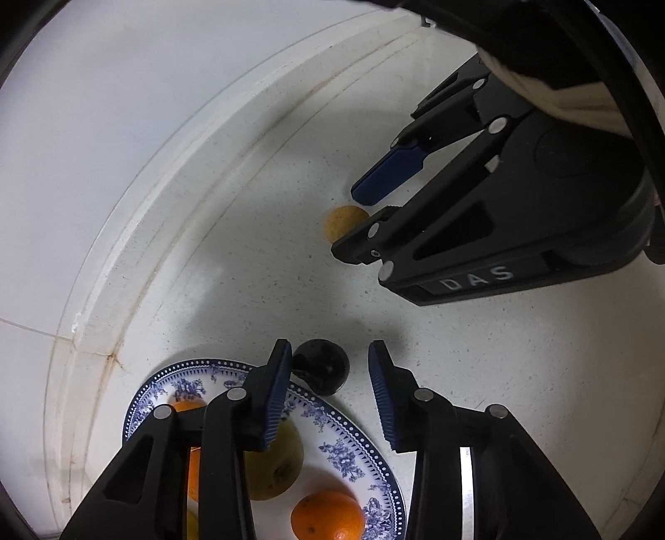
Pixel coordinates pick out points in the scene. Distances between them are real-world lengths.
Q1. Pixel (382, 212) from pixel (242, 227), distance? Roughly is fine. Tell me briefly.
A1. The estimated distance from pixel (242, 227) to pixel (382, 212) is 0.12 m.

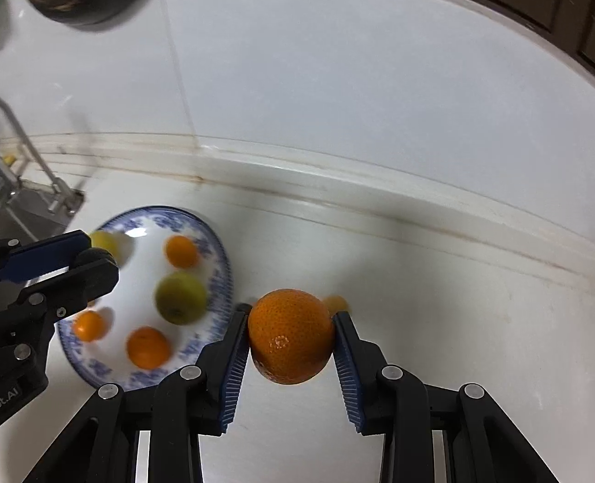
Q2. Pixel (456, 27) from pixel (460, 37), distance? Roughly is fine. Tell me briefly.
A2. The estimated distance from pixel (460, 37) to pixel (456, 27) is 0.01 m.

